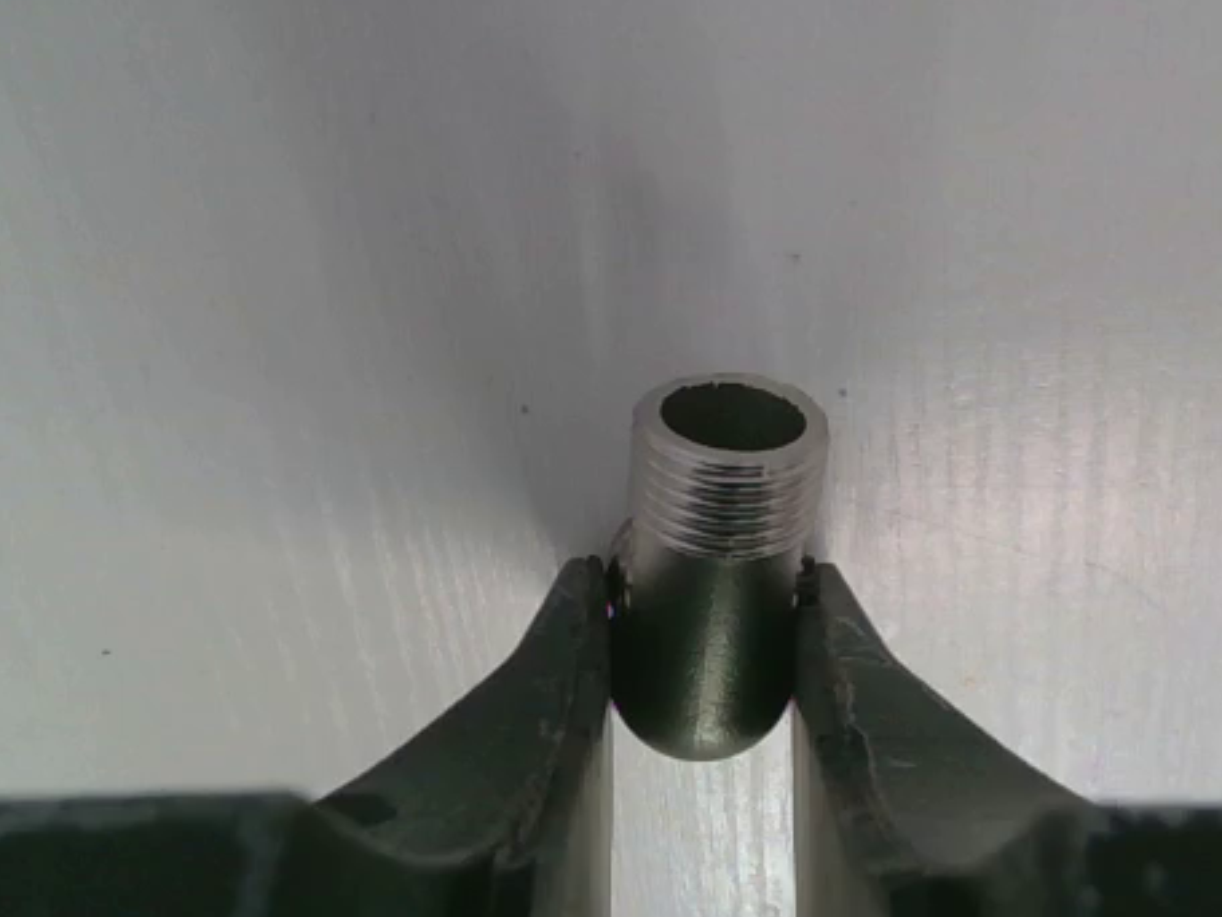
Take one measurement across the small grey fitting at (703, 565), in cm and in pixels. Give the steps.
Actual span ≈ 1.9 cm
Edges: (620, 555), (793, 576)
Span in pixels = √((793 − 620)² + (576 − 555)²) = 174 px
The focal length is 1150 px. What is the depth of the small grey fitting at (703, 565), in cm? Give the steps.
Distance from the camera = focal length × actual span / span in pixels = 1150 × 1.9 / 174 = 12.6 cm
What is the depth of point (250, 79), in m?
0.118
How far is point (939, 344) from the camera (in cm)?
13.6
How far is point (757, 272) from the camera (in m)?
0.131
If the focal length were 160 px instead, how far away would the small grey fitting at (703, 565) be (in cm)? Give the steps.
Distance from the camera = focal length × actual span / span in pixels = 160 × 1.9 / 174 = 1.7 cm
